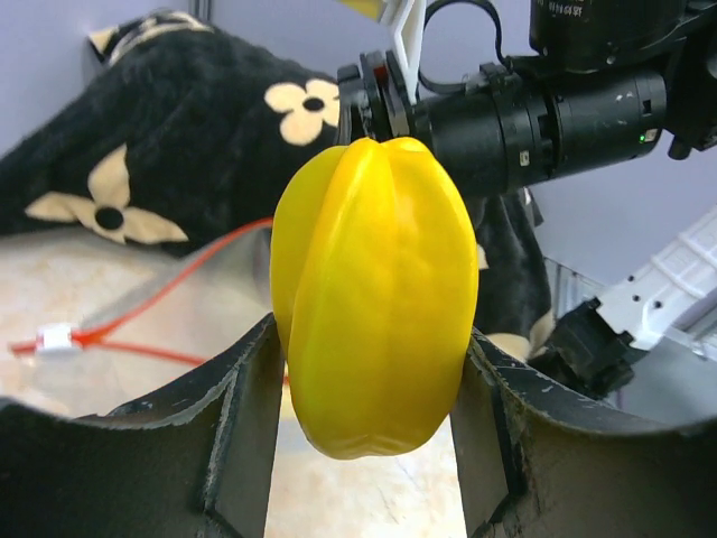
From the camera, how far is pixel column 66, row 185? (in centimeters) Digits only.
44.9
I'm trying to figure out if pixel column 420, row 328 or pixel column 569, row 380 is closer to the camera. Which?
pixel column 420, row 328
What's nearer the camera in this picture, pixel column 372, row 269 or pixel column 565, row 356?
pixel column 372, row 269
Can you see whether pixel column 308, row 142 or pixel column 456, row 374 is farther from the camera?
pixel column 308, row 142
Give me the direct distance from pixel column 456, row 374 to pixel column 420, row 328. (in centimeters) Digits only.
1.8
How far apart, point to point, are pixel column 565, row 356 and pixel column 372, row 269? (in centimeters) Digits only.
44.3
